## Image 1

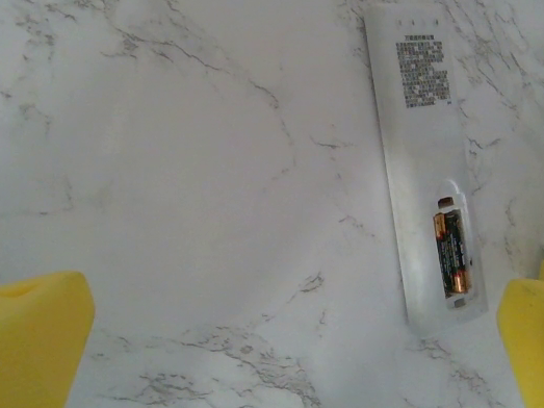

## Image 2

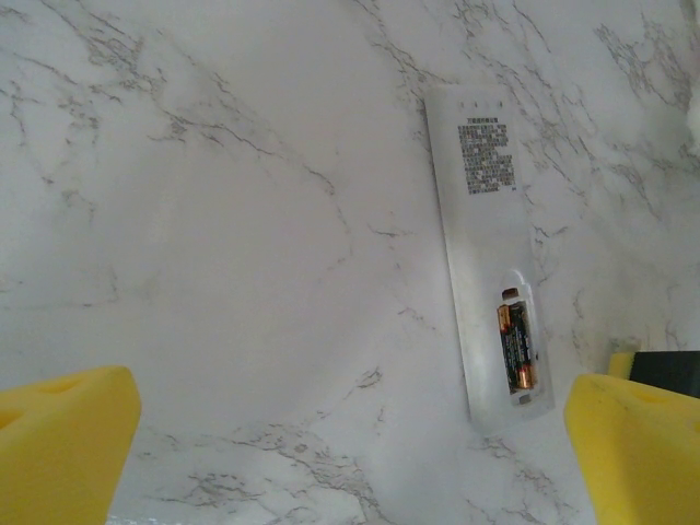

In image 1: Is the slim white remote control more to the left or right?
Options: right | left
right
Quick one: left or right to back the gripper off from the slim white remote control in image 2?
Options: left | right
left
